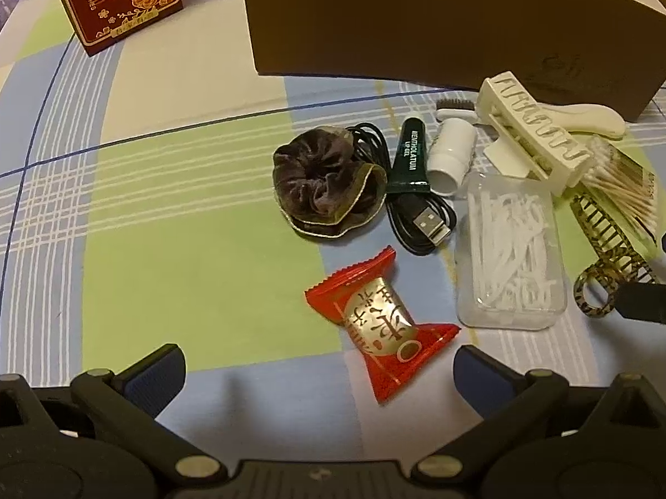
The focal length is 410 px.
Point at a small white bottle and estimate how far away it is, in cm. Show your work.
Position in the image: (452, 152)
Edges: (430, 148), (471, 165)
Apparent size = sqrt((471 - 430)**2 + (165 - 148)**2) = 44 px
Actual size ~ 2.7 cm
Distance = focal length * actual size / apparent size = 410 * 2.7 / 44 = 25.2 cm
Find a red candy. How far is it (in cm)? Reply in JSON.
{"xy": [383, 319], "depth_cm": 18.6}
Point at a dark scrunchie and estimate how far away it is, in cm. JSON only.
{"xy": [324, 183], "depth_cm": 21.3}
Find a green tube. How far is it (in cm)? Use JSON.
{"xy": [410, 152], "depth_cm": 23.7}
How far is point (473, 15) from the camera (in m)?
0.229
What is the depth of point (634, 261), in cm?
19.9
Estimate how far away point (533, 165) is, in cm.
23.8
